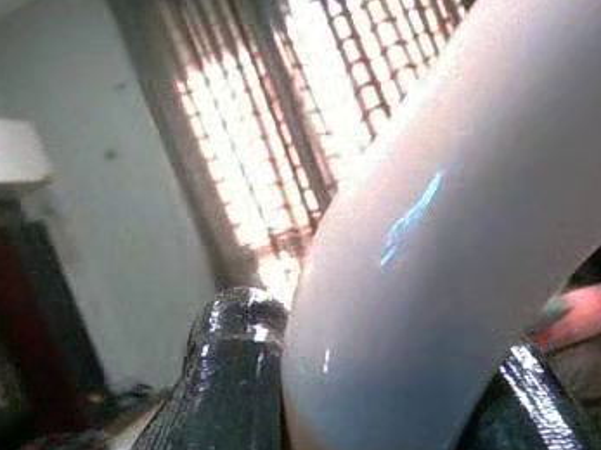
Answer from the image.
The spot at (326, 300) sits 0.067 m from the camera.
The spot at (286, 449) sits 0.071 m from the camera.
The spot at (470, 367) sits 0.064 m from the camera.
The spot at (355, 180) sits 0.072 m from the camera.
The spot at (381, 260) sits 0.064 m from the camera.
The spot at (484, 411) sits 0.066 m from the camera.
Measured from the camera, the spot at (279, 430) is 0.070 m away.
